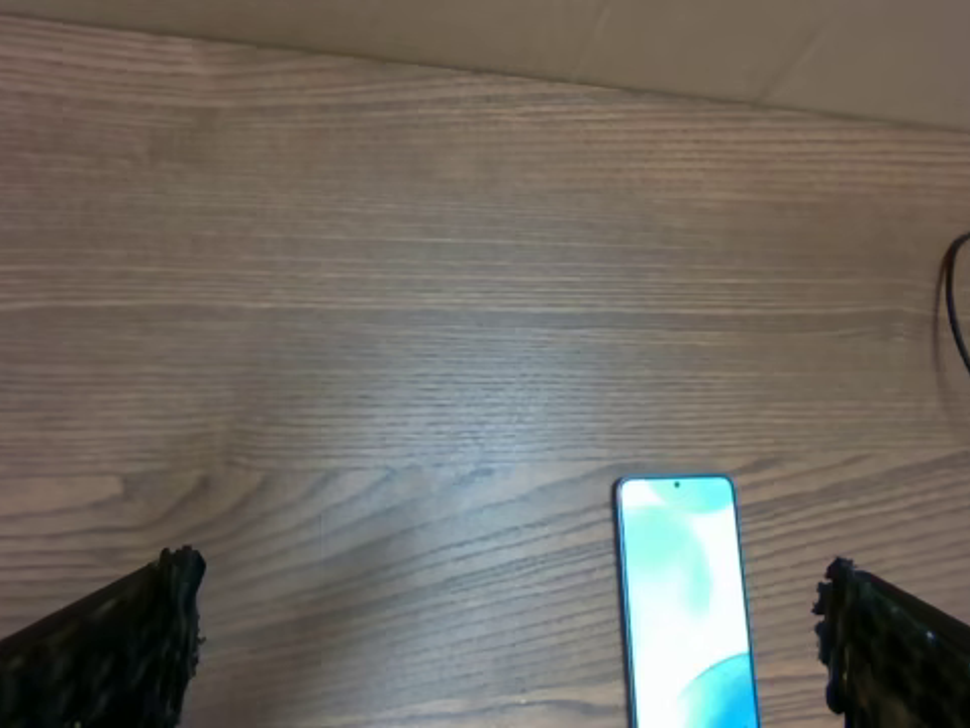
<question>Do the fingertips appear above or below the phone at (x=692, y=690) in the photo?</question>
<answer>Above.</answer>
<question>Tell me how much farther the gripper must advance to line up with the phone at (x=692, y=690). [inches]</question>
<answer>Roughly 6.9 in.</answer>
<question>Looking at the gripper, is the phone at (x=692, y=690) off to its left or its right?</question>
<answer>right</answer>
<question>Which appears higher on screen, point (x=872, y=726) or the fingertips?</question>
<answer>The fingertips.</answer>
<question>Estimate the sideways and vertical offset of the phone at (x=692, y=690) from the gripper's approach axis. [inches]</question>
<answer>Right 3.8 in, then down 9.8 in.</answer>
